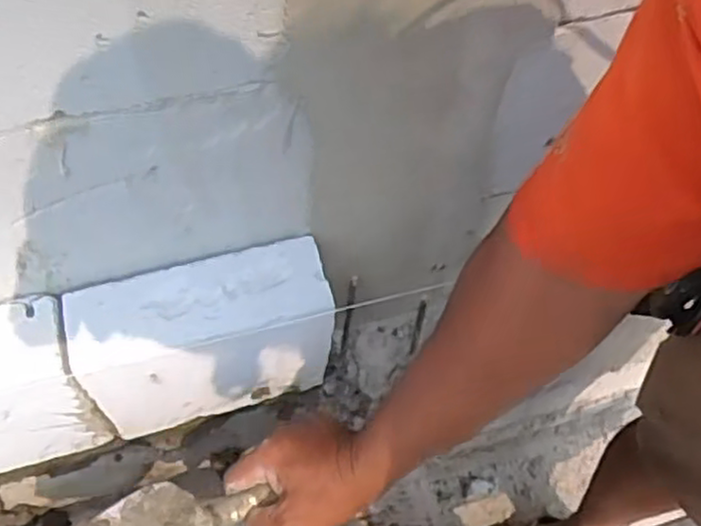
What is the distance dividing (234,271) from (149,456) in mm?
340

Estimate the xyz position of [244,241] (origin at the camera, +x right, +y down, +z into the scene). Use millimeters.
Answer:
(-94, -19, 624)

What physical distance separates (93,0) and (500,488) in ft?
3.480

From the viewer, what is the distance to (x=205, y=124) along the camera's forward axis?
0.499 m

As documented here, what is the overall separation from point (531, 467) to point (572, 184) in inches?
38.48

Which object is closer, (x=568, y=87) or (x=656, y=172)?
(x=656, y=172)

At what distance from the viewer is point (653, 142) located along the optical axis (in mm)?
317

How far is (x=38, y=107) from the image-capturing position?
44.9 centimetres

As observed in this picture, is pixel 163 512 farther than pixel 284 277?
No

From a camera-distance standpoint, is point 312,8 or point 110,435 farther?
point 110,435

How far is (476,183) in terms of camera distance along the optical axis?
0.659 metres

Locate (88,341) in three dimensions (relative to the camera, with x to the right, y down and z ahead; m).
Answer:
(-0.214, 0.064, 0.579)

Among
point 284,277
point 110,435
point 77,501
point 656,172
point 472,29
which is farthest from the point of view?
point 77,501

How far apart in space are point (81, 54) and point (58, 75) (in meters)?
0.022

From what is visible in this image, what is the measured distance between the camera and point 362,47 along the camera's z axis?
0.483 m

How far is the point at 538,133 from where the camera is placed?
24.73 inches

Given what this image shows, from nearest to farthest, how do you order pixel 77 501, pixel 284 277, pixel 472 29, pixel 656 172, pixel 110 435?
1. pixel 656 172
2. pixel 472 29
3. pixel 284 277
4. pixel 110 435
5. pixel 77 501

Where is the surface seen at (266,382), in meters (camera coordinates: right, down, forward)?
(-0.085, 0.121, 0.718)

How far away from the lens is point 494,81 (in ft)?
1.815

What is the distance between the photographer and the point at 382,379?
81.5 cm

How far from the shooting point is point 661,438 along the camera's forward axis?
0.713 m

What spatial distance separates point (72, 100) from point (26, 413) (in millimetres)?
308

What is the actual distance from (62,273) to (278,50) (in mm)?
278
